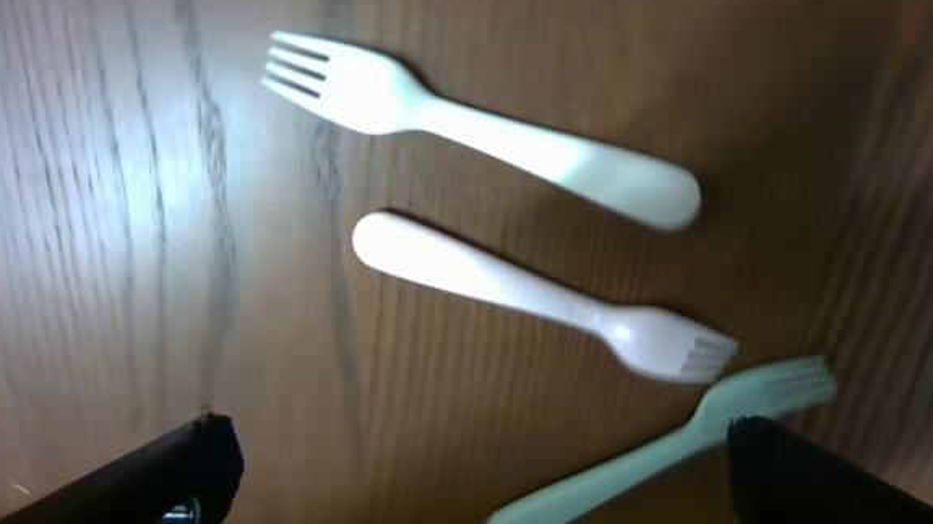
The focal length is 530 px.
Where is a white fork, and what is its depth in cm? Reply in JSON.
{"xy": [341, 80], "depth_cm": 18.0}
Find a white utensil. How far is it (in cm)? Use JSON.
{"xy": [666, 347], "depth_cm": 21.4}
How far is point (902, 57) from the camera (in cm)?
18.3
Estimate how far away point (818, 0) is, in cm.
17.7
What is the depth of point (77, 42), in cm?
17.8
